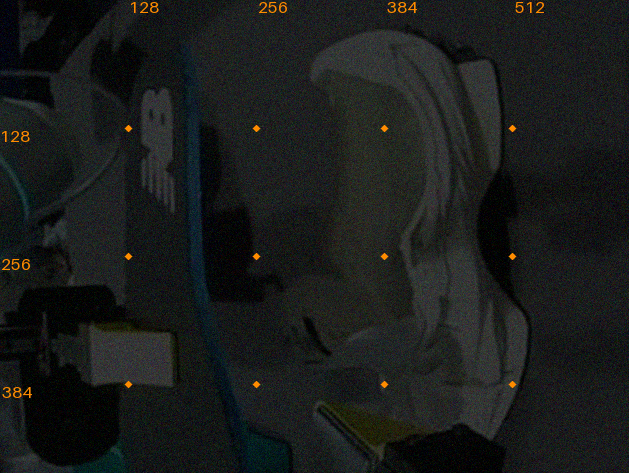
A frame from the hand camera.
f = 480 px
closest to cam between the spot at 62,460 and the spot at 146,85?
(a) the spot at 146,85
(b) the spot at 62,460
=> a
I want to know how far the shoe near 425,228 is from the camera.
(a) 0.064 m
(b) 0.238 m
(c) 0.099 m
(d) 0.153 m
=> b
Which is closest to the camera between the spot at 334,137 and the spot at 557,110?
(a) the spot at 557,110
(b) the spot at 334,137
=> a
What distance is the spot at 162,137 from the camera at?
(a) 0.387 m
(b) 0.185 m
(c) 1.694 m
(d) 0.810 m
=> b
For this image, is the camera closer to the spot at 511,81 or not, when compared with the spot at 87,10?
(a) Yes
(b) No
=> a
